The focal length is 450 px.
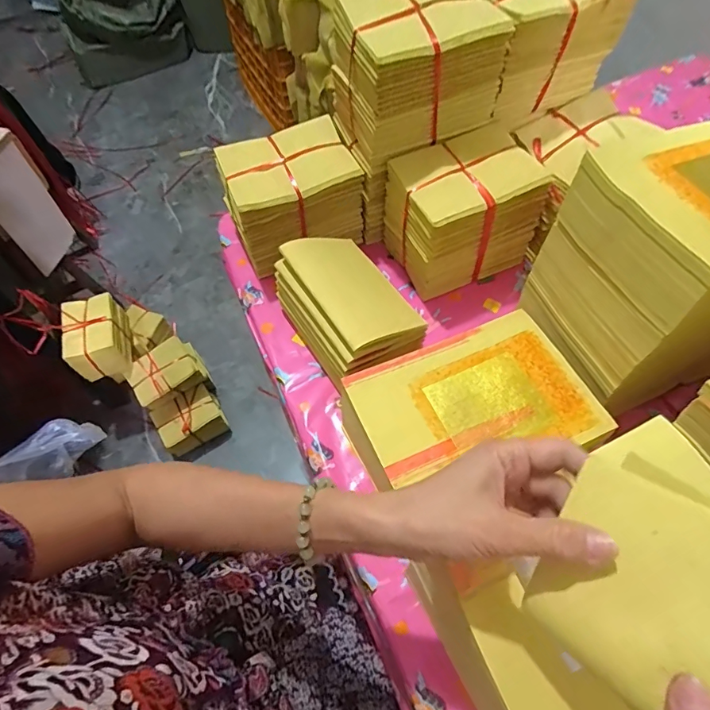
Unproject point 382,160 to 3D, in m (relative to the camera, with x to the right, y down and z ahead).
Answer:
(0.032, -0.230, 0.530)

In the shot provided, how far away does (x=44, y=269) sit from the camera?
1224mm

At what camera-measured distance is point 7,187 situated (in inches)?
40.52

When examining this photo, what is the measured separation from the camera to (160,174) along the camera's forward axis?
5.903ft

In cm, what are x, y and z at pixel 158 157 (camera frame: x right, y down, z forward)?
(-79.9, -80.2, 182.2)

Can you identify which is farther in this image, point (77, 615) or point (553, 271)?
point (553, 271)

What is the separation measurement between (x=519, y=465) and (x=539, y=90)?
1.627 ft

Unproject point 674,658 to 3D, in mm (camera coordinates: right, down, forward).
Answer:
(148, 141, 208)

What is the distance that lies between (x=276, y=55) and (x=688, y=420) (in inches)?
67.17

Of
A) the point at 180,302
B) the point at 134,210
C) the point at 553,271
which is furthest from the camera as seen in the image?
the point at 134,210

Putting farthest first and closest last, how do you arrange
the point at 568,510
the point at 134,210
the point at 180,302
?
the point at 134,210
the point at 180,302
the point at 568,510

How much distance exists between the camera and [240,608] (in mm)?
482

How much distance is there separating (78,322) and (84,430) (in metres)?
0.358

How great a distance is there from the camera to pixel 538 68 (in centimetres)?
51.9

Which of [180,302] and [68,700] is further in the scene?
[180,302]

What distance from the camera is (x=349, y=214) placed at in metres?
0.600

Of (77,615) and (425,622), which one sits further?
(425,622)

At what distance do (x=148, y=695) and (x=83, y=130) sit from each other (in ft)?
7.675

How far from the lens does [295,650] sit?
481 mm

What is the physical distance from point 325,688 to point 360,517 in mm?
388

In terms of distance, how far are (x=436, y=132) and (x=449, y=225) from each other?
124 mm

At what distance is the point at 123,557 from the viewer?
0.424 meters

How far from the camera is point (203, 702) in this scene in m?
0.288
